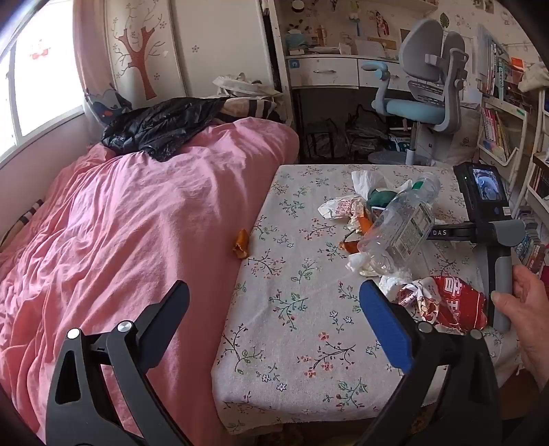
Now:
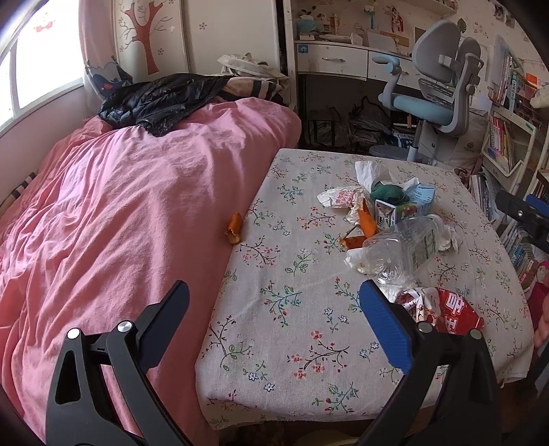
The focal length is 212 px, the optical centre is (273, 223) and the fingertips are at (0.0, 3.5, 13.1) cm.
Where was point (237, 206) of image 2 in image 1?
[243, 223]
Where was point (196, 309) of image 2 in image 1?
[210, 320]
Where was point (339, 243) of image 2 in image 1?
[341, 249]
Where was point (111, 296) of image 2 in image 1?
[129, 312]
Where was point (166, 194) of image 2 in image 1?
[175, 216]
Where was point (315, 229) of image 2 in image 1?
[317, 239]
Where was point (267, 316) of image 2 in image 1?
[277, 322]
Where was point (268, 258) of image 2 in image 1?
[274, 269]
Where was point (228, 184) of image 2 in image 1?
[233, 203]
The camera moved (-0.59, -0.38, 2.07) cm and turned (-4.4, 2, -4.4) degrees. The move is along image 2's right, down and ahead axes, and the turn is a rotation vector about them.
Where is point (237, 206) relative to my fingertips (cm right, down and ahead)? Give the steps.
Same point in image 1: (243, 223)
Lens distortion: small
Without the rotation = (243, 223) rotated by (4.4, -2, 4.4) degrees = (236, 204)
Shift in y = 204 − 206 = -2 px, too small to triangulate
Depth by eye ≈ 33.6 cm
Right of the camera = (x − centre x) × depth ÷ focal length = (237 − 273) × 33.6 ÷ 212 = -5.7 cm
Down from the camera = (y − centre y) × depth ÷ focal length = (206 − 223) × 33.6 ÷ 212 = -2.7 cm
From the fingertips = (right, down, depth) − fingertips = (-5.7, -2.7, 33.6) − (0.0, 3.5, 13.1) = (-5.7, -6.2, 20.5) cm
Between the fingers? no
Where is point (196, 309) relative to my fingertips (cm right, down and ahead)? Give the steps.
Same point in image 1: (210, 320)
Lens distortion: too large to triangulate
Depth by eye ≈ 20.7 cm
Right of the camera ≈ -8.4 cm
Down from the camera ≈ 9.4 cm
From the fingertips = (right, down, depth) − fingertips = (-8.4, 9.4, 20.7) − (0.0, 3.5, 13.1) = (-8.4, 5.9, 7.6) cm
Between the fingers? no
